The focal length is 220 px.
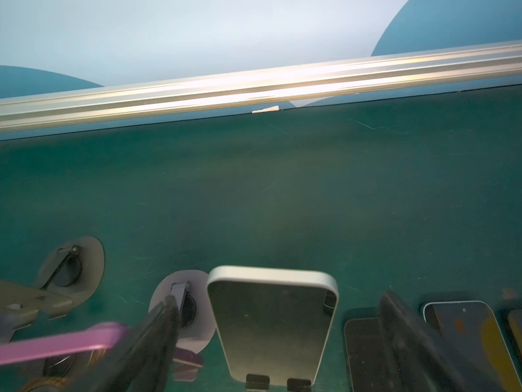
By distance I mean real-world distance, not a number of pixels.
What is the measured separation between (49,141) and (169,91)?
0.264m

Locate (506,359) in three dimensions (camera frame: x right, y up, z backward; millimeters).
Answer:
(242, -151, -213)

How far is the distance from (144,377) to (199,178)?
272 millimetres

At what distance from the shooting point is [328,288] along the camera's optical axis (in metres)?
0.113

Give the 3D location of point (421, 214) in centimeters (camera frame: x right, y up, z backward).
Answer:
(21.2, -2.2, -27.8)

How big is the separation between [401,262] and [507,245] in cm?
13.0

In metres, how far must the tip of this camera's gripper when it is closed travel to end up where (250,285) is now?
0.023

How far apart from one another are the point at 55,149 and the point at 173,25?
29.8cm

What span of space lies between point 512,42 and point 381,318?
16.35 inches

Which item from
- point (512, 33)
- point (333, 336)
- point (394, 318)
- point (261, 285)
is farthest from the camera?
point (512, 33)

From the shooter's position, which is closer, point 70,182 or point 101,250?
point 101,250

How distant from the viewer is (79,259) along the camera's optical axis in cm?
30.2

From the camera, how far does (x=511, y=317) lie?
22.3cm

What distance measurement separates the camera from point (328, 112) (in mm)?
358

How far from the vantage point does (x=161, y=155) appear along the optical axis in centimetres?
36.1

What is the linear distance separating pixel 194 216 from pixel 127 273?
10.0 centimetres

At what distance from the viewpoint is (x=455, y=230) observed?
266mm

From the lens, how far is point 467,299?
0.782 feet

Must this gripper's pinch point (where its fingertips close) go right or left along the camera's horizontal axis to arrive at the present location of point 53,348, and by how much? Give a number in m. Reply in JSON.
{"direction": "left", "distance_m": 0.098}

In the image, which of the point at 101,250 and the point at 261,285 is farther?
the point at 101,250

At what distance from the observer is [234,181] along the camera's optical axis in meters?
0.328

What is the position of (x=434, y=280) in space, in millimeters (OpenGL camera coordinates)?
(201, -91, -249)

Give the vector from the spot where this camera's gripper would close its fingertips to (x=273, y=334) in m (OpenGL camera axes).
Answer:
(0.003, -0.040, -0.052)

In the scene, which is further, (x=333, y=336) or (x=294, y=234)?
(x=294, y=234)

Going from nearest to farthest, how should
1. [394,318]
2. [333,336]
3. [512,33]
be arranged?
[394,318]
[333,336]
[512,33]

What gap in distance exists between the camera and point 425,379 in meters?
0.077

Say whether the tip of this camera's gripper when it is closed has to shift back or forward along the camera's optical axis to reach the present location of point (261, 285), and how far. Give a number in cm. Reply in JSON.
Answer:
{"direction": "forward", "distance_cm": 1.9}
